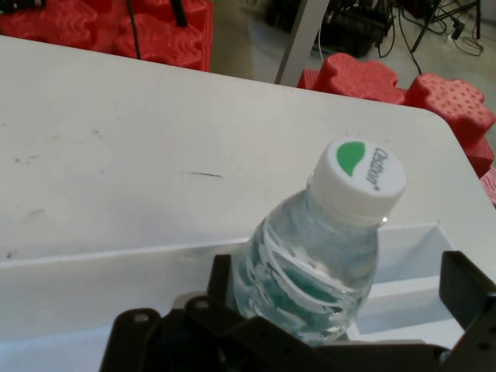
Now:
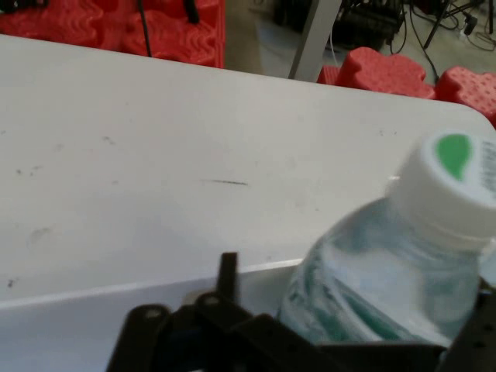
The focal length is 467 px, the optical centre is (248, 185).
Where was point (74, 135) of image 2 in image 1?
[67, 129]
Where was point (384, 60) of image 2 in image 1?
[359, 66]
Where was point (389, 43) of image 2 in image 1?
[377, 46]
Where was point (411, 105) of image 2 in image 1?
[377, 109]
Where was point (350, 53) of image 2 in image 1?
[328, 59]
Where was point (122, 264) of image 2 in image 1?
[106, 243]
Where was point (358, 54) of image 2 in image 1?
[335, 60]
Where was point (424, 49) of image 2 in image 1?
[411, 53]
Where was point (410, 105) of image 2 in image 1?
[376, 109]
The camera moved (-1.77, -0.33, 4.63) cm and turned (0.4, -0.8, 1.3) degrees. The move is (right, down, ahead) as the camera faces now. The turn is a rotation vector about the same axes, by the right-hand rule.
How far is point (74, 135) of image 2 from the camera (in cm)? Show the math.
Match in image 1: (67, 129)
Lens distortion: small
Corrected for the turn = (67, 129) rotated by (-0.4, 0.8, -1.3) degrees = (73, 137)
Parallax in y = 137 - 135 = 2 px, too small to triangulate
Estimated depth ≈ 37.6 cm
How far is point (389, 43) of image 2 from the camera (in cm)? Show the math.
Match in image 1: (377, 46)
Lens distortion: small
Corrected for the turn = (377, 46) rotated by (-0.4, 0.8, -1.3) degrees = (381, 46)
Parallax in x = 381 - 389 = -8 px, too small to triangulate
Estimated depth ≈ 180.1 cm
